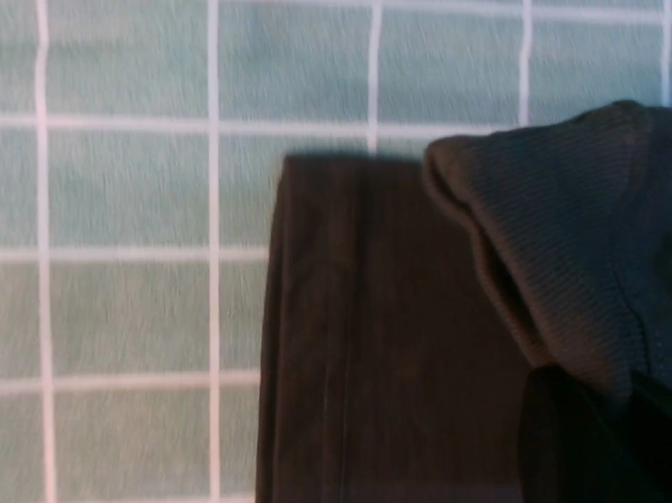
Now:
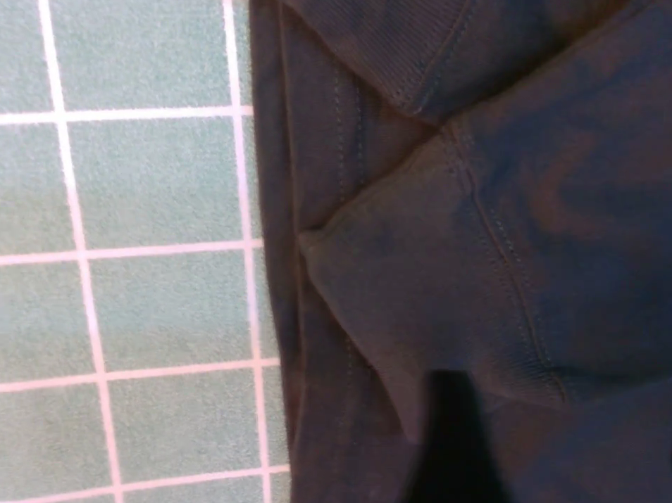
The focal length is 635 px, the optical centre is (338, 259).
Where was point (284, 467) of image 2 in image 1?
out of view
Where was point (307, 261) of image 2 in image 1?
out of view
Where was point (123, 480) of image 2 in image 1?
out of view
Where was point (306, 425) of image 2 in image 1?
out of view
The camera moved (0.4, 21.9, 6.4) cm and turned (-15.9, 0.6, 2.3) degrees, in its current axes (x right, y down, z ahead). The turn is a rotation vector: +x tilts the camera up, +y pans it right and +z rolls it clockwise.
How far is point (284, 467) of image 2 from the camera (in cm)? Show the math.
Match in image 1: out of view, so can't triangulate
Depth by eye ≈ 21.5 cm
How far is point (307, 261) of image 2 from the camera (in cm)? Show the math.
Match in image 1: out of view, so can't triangulate
Depth by eye ≈ 19.4 cm
